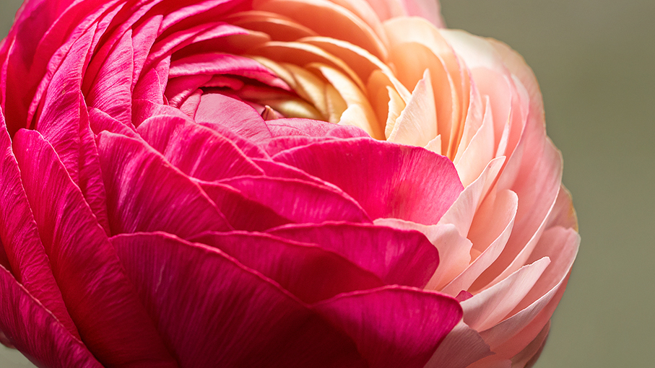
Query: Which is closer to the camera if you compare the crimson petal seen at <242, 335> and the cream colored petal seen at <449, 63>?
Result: Should be the crimson petal.
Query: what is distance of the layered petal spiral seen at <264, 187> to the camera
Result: It's 98 millimeters away.
